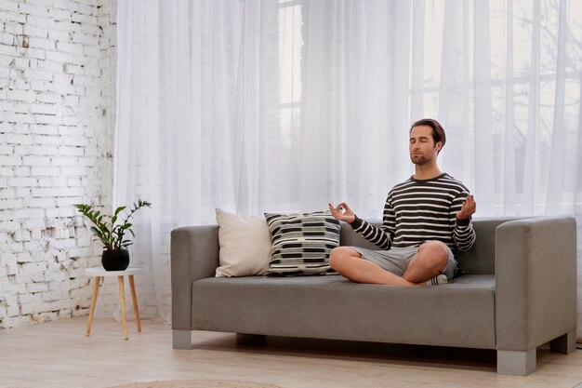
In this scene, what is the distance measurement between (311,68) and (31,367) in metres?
2.30

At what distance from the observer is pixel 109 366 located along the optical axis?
410 centimetres

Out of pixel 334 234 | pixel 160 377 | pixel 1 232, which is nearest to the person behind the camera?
pixel 160 377

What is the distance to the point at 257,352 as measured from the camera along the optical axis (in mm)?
4414

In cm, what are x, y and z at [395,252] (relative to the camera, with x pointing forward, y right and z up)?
(412, 48, -27)

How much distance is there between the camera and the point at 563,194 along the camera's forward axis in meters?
4.33

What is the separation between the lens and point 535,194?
14.4 feet

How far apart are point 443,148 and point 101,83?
2639mm

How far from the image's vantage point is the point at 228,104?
557 centimetres

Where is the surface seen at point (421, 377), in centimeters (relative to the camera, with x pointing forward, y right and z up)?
(368, 54, -76)

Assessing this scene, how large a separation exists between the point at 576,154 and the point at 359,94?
1.30 metres

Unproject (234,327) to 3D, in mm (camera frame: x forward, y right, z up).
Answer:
(4363, -276, -652)

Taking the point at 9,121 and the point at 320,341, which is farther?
the point at 9,121

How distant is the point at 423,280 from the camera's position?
392 cm

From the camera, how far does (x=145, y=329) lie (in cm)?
535

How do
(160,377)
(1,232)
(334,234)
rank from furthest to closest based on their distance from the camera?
(1,232) > (334,234) > (160,377)

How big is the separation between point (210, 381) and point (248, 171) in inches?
79.9

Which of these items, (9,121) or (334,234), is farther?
(9,121)

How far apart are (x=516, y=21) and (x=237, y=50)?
5.94 feet

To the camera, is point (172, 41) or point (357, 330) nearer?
point (357, 330)

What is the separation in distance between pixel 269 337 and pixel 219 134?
4.43 ft

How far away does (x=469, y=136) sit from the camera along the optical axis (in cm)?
461

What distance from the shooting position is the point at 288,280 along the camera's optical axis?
4.30m
